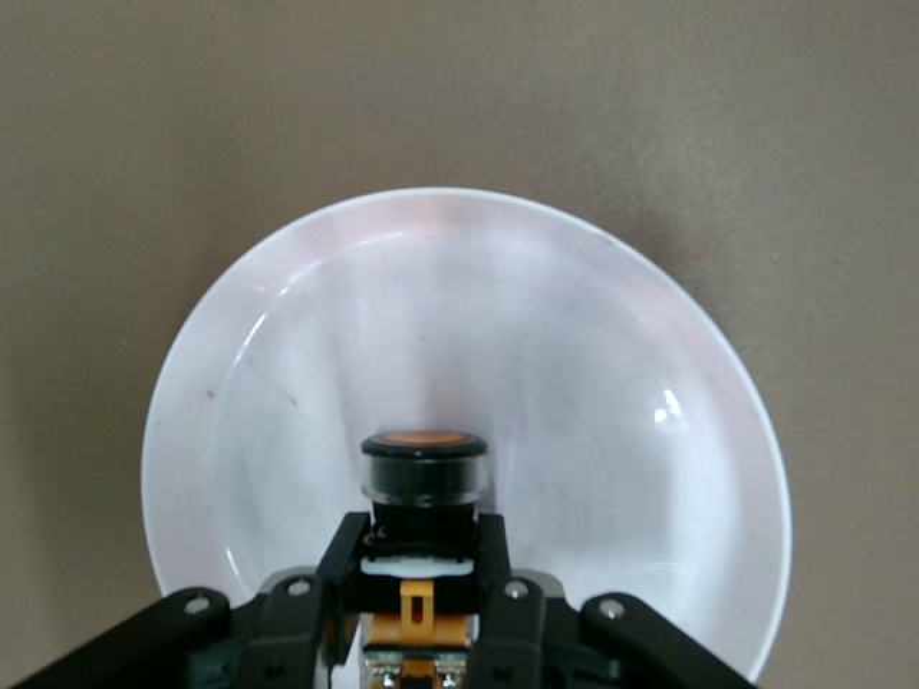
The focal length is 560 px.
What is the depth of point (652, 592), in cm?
15.3
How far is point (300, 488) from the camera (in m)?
0.173
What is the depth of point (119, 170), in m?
0.179
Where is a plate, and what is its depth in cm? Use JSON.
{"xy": [486, 315], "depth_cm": 15.4}
